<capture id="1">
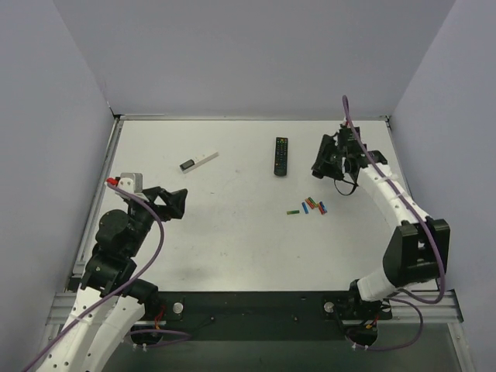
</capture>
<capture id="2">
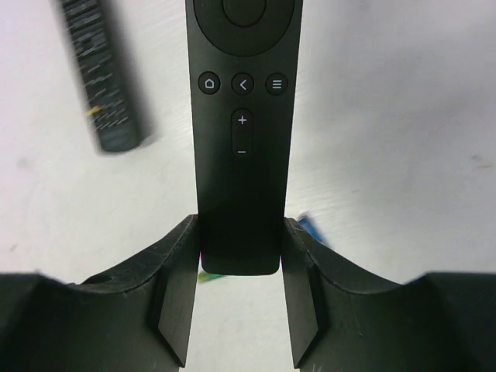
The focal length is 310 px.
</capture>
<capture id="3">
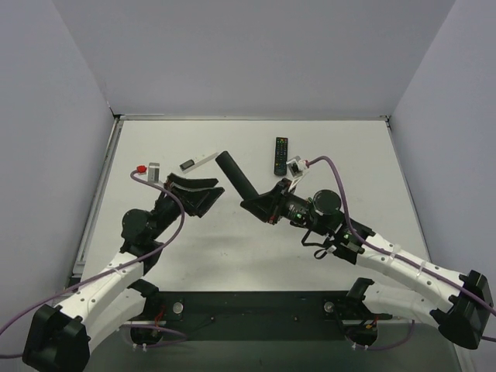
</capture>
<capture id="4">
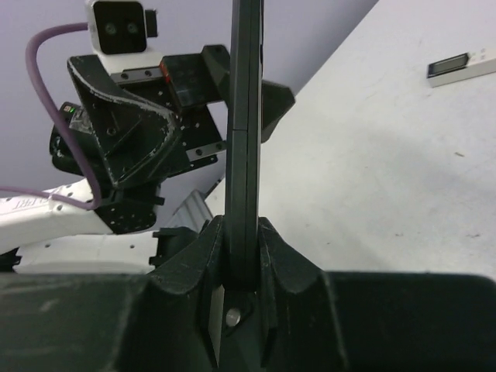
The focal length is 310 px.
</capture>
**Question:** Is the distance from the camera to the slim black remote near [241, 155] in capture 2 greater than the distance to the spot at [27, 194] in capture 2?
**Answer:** no

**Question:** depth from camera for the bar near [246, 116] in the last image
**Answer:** about 0.114 m

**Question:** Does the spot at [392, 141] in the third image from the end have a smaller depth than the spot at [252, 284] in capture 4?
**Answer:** no

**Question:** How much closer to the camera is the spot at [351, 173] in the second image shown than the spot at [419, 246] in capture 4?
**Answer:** 0.121 m

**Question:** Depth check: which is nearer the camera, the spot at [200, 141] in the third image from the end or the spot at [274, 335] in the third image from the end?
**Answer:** the spot at [200, 141] in the third image from the end

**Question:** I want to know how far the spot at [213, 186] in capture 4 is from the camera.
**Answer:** about 0.804 m

